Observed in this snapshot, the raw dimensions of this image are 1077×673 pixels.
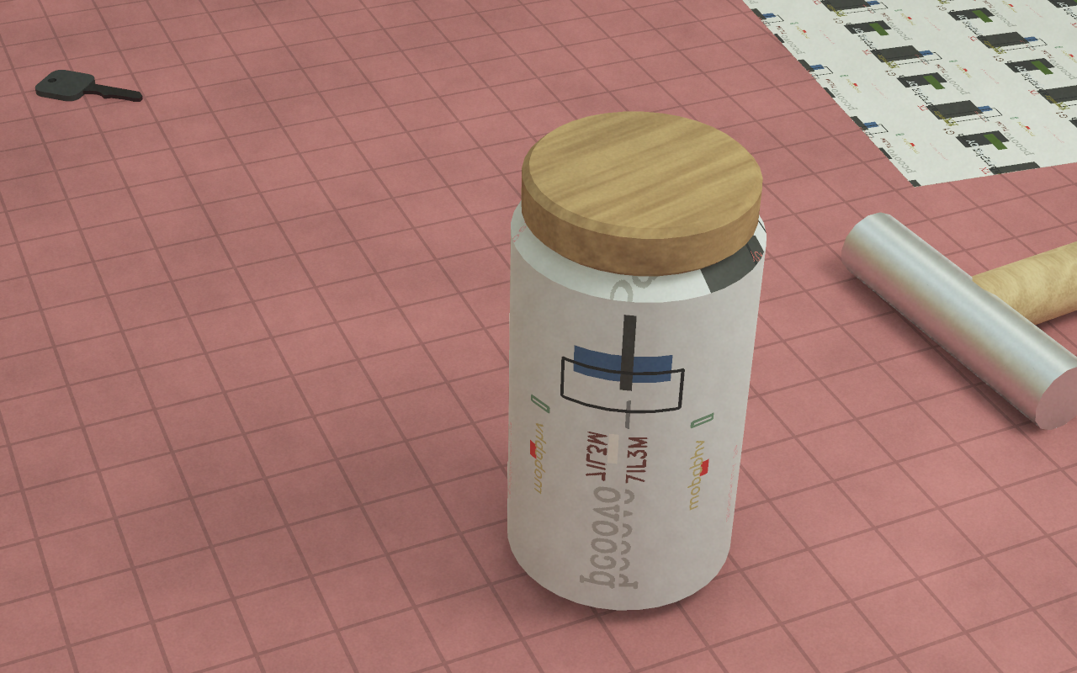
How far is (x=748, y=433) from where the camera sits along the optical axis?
0.584 m

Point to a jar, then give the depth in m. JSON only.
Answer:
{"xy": [630, 355], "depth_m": 0.449}

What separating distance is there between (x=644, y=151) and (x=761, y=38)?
1.276 ft

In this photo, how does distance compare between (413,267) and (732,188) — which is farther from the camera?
(413,267)

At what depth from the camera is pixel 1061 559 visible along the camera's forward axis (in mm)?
537

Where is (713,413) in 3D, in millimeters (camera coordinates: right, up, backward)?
(49, -22, -471)

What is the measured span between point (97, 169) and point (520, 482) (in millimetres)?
305

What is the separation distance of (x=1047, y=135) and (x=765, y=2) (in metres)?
0.174

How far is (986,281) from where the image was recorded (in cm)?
61.7

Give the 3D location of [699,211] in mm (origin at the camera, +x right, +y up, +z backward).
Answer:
(42, 33, -438)

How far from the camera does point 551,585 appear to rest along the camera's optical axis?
51.1 cm

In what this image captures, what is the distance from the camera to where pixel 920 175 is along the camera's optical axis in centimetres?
72.6

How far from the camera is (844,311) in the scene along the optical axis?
64.4 centimetres

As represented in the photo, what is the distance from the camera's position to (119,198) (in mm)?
699

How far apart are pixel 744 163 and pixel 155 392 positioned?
0.246 metres

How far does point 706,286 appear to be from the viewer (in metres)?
0.443

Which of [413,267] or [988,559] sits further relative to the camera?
[413,267]

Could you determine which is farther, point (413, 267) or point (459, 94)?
point (459, 94)
